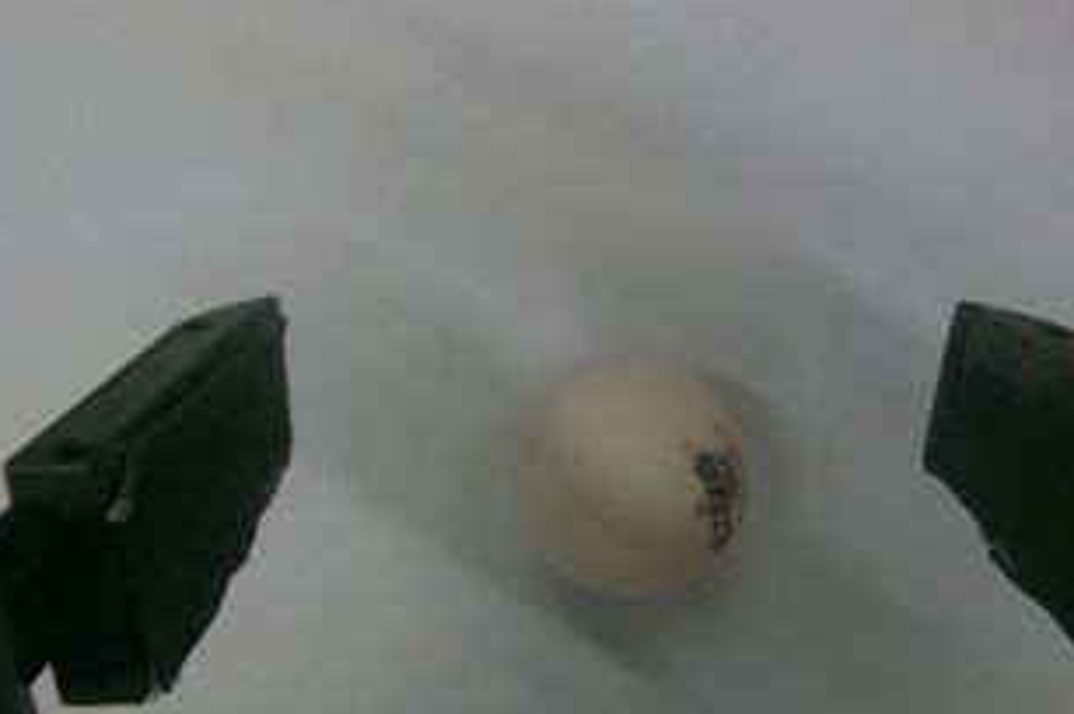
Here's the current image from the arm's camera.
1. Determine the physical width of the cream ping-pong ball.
Approximately 0.04 m
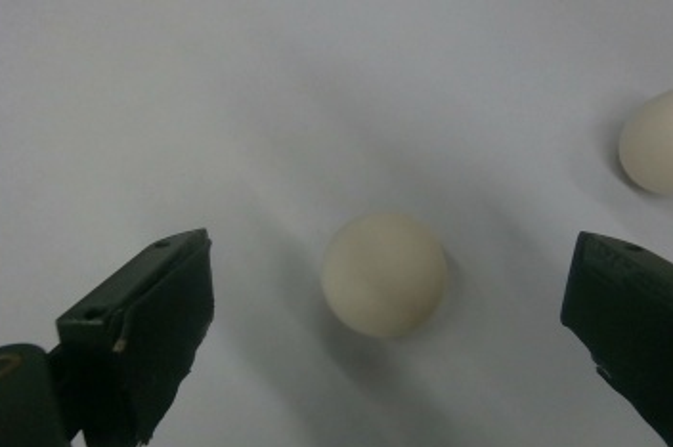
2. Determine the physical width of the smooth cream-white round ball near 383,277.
Approximately 0.04 m
